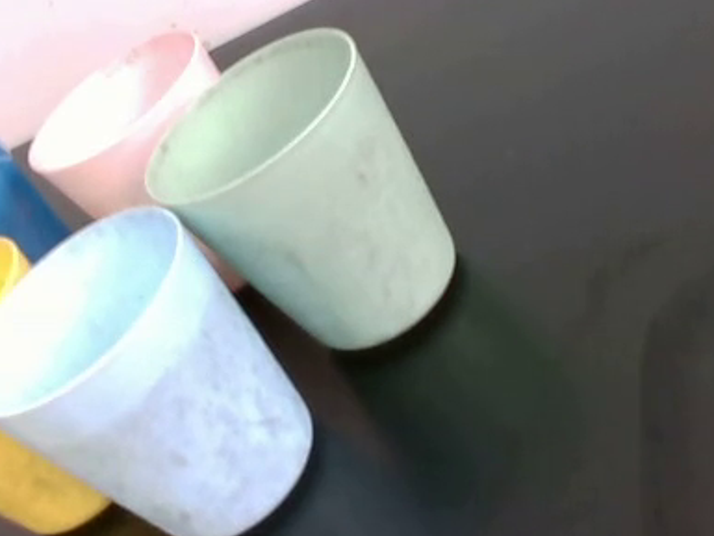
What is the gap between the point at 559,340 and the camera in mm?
297

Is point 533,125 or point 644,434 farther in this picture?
point 533,125

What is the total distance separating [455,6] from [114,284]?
0.20m

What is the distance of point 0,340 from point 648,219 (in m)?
0.18

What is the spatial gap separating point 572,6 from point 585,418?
18.8cm

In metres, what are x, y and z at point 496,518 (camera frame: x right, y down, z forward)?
(0.033, 0.060, 0.268)

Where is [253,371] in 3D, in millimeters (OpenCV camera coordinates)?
(-28, 28, 305)

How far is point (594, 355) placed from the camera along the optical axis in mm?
286

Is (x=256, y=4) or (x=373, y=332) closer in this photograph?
(x=373, y=332)

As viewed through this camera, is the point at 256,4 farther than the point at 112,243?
Yes

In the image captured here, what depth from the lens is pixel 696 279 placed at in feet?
0.94

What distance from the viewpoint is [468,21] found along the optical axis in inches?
17.42

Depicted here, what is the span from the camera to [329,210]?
297mm

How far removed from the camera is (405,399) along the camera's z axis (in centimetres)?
31.4

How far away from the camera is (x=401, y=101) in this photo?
428 mm

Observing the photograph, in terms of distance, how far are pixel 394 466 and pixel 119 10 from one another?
0.40m

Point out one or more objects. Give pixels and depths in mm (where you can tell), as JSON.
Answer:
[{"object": "green cup", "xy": [319, 182], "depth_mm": 292}, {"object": "light blue cup", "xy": [143, 370]}]

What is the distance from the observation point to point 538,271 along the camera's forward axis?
319 millimetres
